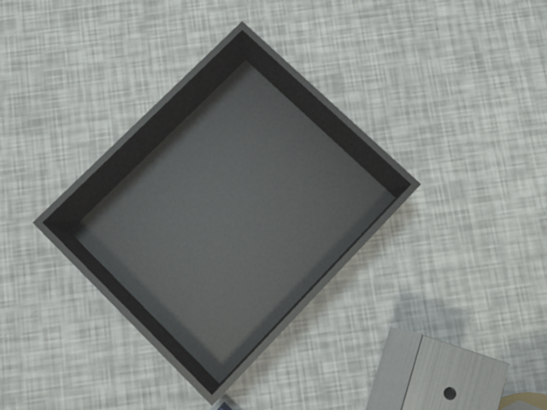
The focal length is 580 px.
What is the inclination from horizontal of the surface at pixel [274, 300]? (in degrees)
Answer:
0
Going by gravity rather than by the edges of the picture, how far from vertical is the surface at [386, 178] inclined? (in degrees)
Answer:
0
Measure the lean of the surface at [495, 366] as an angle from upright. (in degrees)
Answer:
90
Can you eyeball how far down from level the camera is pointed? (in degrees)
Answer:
81
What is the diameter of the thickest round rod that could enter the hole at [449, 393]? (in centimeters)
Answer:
0.5
